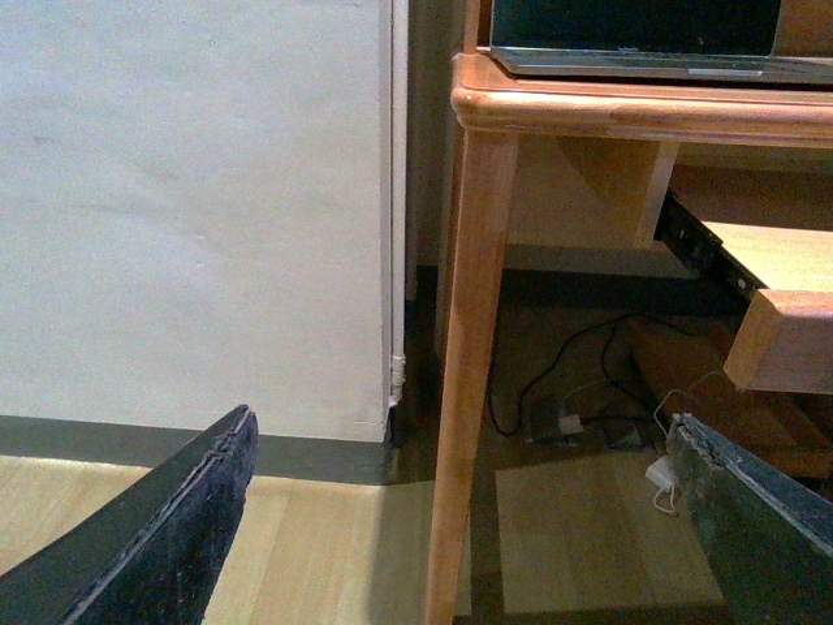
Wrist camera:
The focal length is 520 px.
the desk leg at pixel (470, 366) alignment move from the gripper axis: 4.0 cm right; 19.6 cm down
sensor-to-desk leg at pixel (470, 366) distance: 46.0 cm
